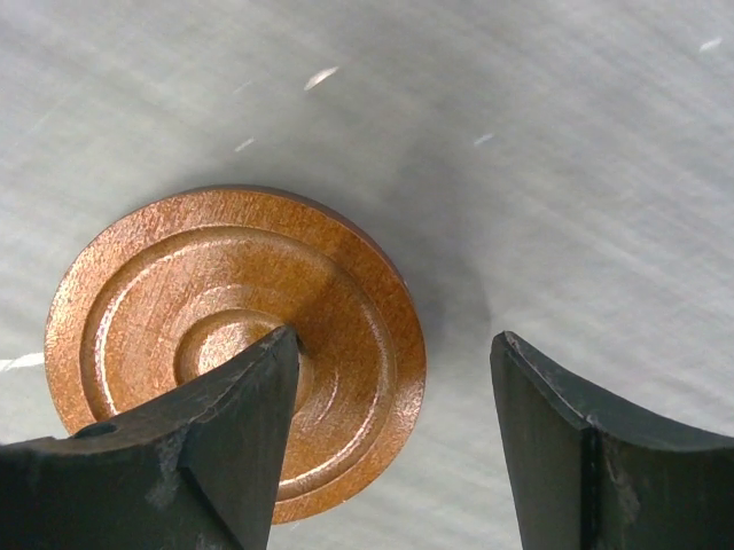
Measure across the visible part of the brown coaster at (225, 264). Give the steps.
Physical size ≈ 10.6 cm
Edge pixels: (72, 264), (417, 416)
Apparent size = √((417 − 72)² + (416 − 264)²) = 377 px
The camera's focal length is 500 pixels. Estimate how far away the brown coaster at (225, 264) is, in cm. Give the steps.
Depth = focal length × physical size / apparent size = 500 × 10.6 / 377 = 14.1 cm
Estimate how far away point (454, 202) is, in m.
0.149
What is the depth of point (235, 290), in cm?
13.7
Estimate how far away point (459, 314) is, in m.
0.159
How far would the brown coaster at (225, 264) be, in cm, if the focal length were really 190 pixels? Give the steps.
Depth = focal length × physical size / apparent size = 190 × 10.6 / 377 = 5.3 cm
